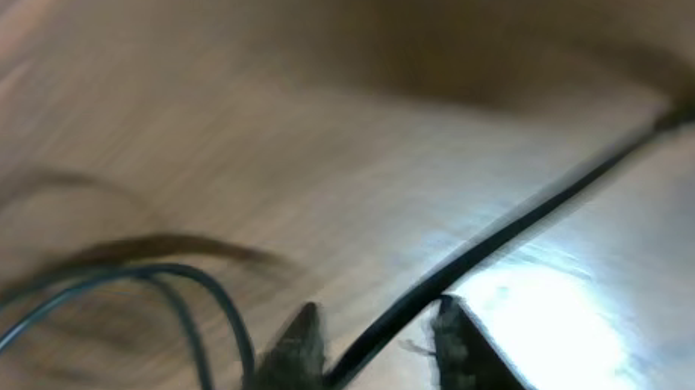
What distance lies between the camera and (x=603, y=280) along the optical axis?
15.8 centimetres

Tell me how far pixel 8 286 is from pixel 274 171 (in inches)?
6.22

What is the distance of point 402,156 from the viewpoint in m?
0.169

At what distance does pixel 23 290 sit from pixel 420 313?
0.627 ft

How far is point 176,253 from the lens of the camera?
20.9cm

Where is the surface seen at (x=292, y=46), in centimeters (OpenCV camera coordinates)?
(-1.9, -5.2, 17.1)

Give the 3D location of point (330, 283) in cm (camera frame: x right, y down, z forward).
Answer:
(-0.6, 3.4, 19.0)

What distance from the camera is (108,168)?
209 millimetres

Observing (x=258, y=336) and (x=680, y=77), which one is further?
(x=258, y=336)

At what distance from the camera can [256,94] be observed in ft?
0.590

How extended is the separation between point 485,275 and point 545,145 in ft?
0.162

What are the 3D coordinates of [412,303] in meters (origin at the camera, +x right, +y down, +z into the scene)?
(0.024, 0.040, 0.181)

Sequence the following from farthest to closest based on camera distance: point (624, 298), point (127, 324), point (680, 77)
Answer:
point (127, 324), point (624, 298), point (680, 77)

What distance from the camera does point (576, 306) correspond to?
6.43 inches

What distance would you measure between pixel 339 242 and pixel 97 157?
110 mm

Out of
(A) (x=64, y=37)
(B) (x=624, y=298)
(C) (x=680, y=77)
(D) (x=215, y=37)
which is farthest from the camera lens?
(A) (x=64, y=37)

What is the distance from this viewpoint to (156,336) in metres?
0.223

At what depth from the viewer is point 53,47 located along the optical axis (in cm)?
20.2

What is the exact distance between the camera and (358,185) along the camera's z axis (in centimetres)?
17.6

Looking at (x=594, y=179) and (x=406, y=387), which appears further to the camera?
(x=406, y=387)

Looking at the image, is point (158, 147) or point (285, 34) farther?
point (158, 147)

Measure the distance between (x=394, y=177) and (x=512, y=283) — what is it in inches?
2.15

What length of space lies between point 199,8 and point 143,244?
0.331 feet
